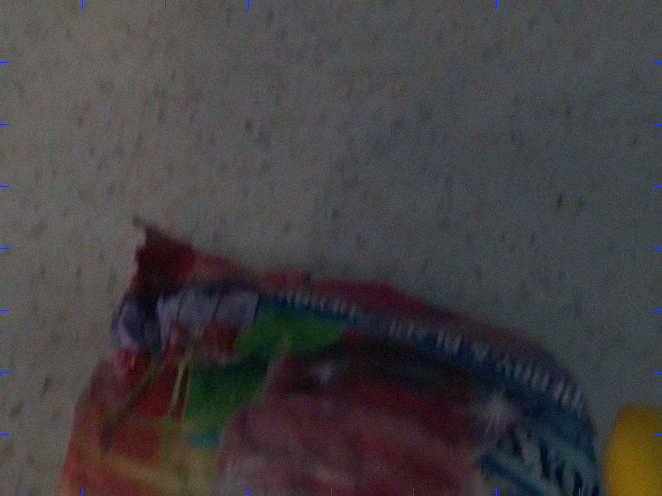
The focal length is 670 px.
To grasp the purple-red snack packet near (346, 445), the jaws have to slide right.
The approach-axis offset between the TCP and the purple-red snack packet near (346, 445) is 21 millimetres.
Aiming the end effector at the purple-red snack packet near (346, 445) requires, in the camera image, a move down.
